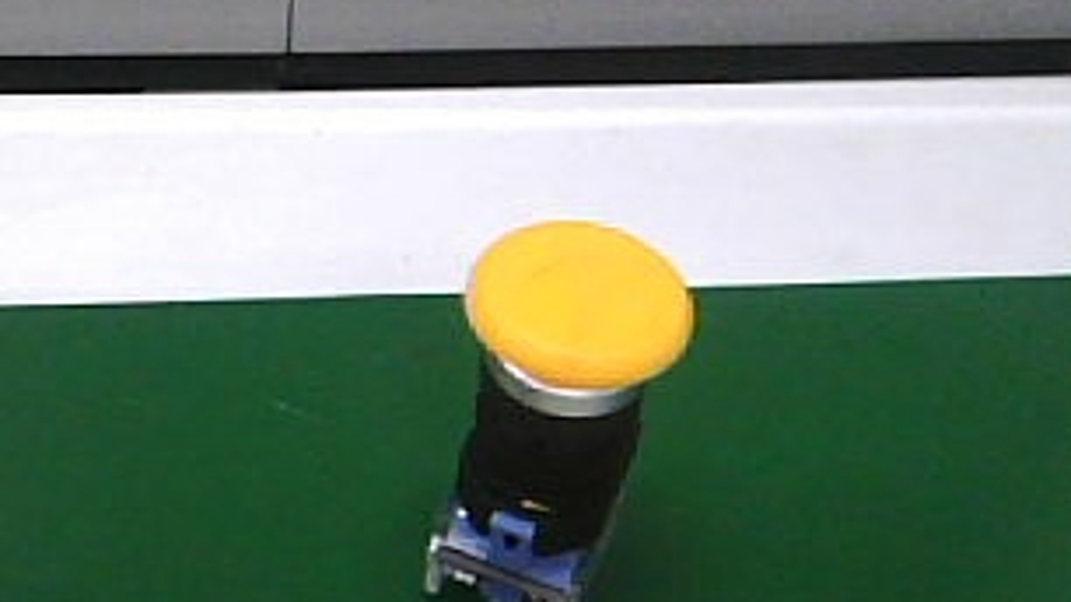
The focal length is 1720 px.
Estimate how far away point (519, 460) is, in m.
0.300
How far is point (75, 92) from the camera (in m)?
0.562
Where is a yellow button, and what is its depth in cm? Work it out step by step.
Location: (572, 302)
Edges: (467, 304), (691, 304)
Size in the image = 691 − 467 = 224 px
Physical size ≈ 3.7 cm
Depth = focal length × physical size ÷ size in the image = 1720 × 3.7 ÷ 224 = 28.4 cm
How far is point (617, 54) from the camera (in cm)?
56.9
